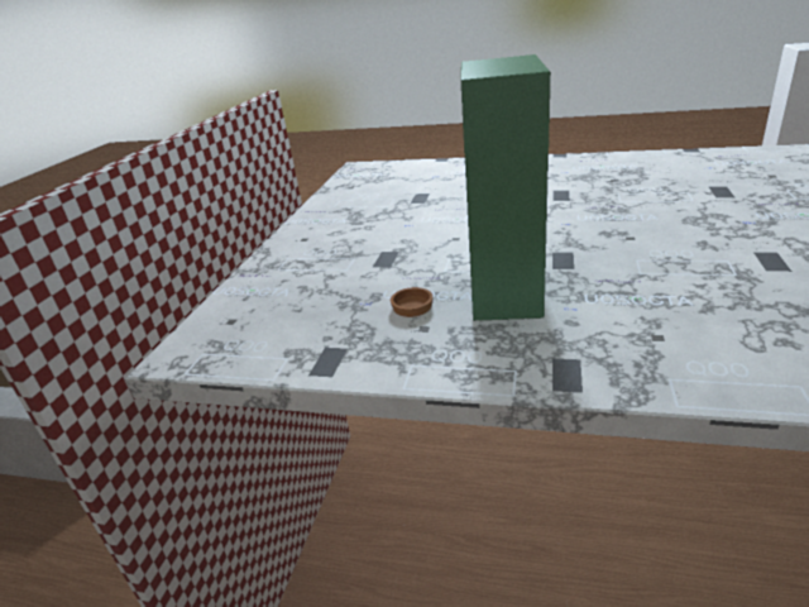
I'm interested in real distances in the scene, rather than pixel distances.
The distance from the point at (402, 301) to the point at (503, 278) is 5.2 inches.
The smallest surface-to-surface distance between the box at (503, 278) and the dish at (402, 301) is 1.7 inches.
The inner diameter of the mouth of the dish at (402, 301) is 1.7 inches.
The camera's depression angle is 30 degrees.
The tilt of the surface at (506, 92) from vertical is 0 degrees.
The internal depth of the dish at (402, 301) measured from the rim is 0.4 inches.
